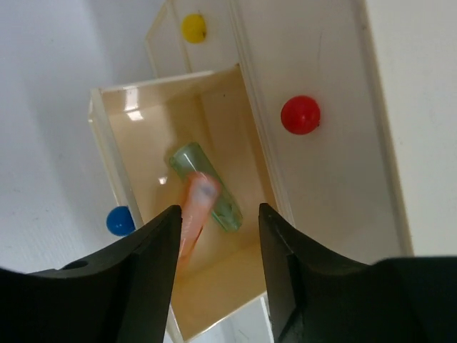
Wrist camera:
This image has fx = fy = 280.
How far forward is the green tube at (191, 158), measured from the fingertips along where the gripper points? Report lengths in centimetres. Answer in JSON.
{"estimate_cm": 7.0}

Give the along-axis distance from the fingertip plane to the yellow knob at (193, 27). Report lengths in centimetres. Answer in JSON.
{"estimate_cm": 12.0}

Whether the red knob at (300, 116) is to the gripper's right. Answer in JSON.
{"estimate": true}

